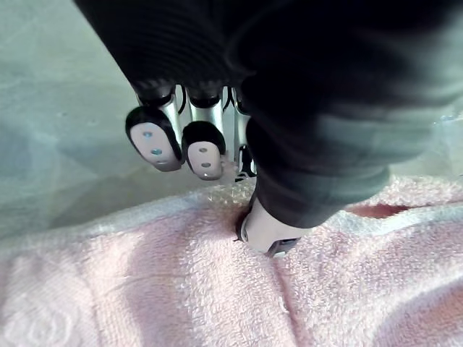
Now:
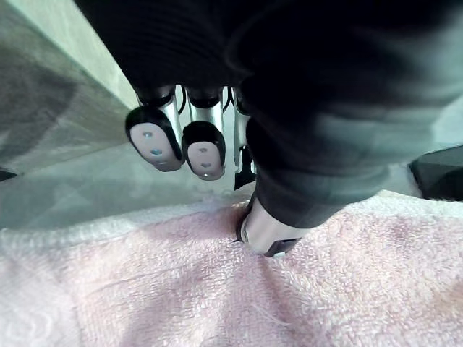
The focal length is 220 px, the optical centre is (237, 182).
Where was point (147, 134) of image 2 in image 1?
on the gripper
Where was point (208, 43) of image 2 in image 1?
on the gripper
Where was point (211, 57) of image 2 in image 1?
on the gripper
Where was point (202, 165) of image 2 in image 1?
moved
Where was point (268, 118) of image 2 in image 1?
on the gripper
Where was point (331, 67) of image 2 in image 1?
on the gripper
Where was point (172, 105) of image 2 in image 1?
on the gripper
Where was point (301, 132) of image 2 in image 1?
on the gripper
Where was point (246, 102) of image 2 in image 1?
on the gripper
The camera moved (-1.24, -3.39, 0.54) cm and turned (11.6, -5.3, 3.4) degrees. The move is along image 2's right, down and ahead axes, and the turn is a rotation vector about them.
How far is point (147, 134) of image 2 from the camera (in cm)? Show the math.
Same point in image 1: it moves with the camera, so can't triangulate
Estimated depth ≈ 9.9 cm
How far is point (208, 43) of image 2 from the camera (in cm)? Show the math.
Same point in image 1: it moves with the camera, so can't triangulate
Estimated depth ≈ 6.1 cm
